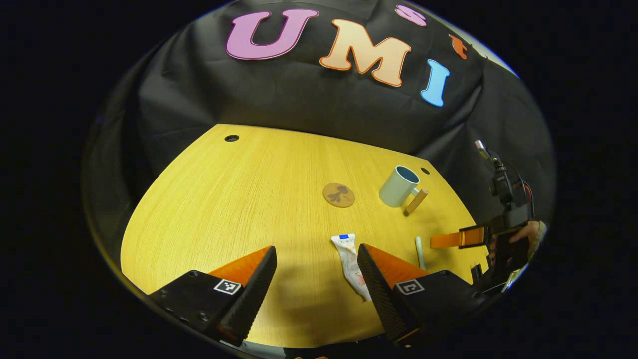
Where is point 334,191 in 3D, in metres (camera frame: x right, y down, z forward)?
(0.037, 0.023, 0.392)

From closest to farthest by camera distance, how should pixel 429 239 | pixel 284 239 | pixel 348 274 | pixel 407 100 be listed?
1. pixel 348 274
2. pixel 284 239
3. pixel 429 239
4. pixel 407 100

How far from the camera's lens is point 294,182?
1.270 feet

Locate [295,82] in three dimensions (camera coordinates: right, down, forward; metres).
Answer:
(-0.083, -0.400, 0.449)

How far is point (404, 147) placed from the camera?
698 mm

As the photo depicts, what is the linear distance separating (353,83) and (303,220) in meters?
0.547

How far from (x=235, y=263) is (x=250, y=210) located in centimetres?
20.8

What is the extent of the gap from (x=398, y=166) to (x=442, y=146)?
0.606m

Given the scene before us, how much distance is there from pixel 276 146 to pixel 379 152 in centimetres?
42.7

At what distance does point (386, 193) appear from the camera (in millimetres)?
392

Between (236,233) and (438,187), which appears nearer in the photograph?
(236,233)

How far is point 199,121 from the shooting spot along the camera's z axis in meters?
0.458

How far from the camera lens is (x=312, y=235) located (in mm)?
285

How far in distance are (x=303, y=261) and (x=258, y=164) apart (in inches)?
11.77

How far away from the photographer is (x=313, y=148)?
54.2cm

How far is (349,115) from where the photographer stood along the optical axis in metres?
0.570

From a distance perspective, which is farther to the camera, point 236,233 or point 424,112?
point 424,112

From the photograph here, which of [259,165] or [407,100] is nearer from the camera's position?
[259,165]

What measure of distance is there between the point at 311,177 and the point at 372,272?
13.34 inches

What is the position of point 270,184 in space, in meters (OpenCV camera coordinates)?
(-0.114, 0.005, 0.360)

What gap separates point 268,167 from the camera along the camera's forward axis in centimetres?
40.6

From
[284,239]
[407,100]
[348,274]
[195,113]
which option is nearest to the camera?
[348,274]

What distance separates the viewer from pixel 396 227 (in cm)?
34.2
